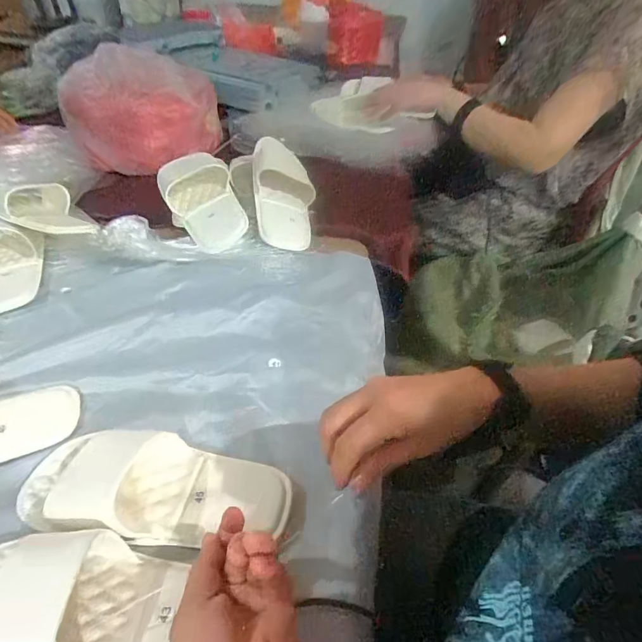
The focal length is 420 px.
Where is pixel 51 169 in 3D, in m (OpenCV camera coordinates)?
(-0.517, -0.290, 0.810)

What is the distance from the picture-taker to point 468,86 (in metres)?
1.012

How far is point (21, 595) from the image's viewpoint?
309 mm

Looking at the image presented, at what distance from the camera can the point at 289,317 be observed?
566mm

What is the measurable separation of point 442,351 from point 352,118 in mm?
533

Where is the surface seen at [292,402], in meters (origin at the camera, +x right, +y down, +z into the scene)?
(-0.032, 0.091, 0.469)

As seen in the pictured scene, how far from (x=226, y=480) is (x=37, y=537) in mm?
149

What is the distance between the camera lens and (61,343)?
53.7 centimetres

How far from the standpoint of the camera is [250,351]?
20.51 inches

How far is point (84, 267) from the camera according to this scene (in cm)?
65.9

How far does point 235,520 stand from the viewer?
0.316 meters

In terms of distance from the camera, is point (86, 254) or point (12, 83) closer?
point (86, 254)

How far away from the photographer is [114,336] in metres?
0.540

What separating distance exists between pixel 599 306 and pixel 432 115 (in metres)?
0.536

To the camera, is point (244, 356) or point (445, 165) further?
point (445, 165)

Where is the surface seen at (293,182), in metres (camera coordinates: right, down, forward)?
(-0.049, -0.247, 0.750)

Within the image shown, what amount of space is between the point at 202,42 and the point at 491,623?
1.489 meters

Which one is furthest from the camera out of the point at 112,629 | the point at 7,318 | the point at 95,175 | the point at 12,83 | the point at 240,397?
the point at 12,83

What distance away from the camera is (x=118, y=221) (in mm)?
603

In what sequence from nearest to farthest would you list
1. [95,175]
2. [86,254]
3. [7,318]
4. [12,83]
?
1. [7,318]
2. [86,254]
3. [95,175]
4. [12,83]

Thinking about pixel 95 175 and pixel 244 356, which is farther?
pixel 95 175

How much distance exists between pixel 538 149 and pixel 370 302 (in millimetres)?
583

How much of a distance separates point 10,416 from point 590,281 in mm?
920
